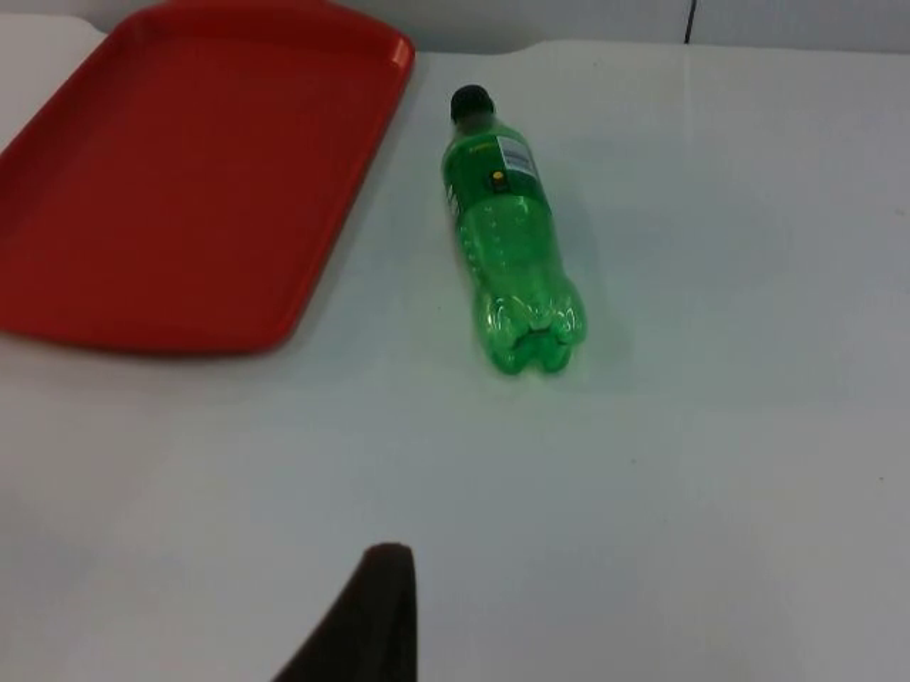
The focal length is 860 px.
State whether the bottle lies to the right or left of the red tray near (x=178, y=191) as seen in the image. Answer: right
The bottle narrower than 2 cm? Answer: no
